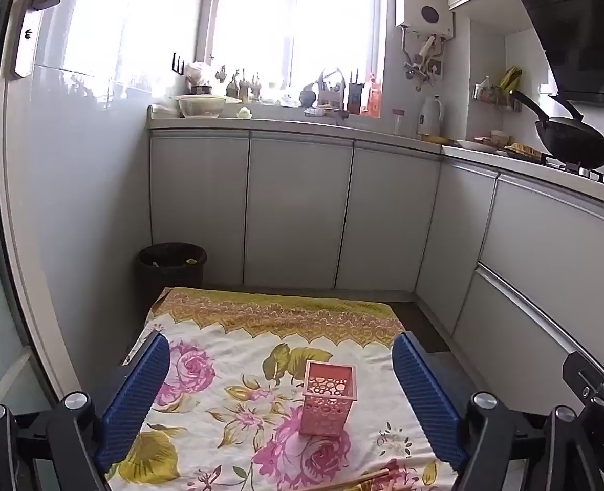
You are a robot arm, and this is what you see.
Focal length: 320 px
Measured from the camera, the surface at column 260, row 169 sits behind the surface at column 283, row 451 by 0.79 meters.
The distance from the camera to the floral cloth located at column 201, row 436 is 0.40 meters.
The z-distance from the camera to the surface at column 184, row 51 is 1.35 meters.
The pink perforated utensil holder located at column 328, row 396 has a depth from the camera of 0.40 meters.
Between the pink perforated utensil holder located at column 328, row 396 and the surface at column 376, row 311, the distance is 0.44 meters.
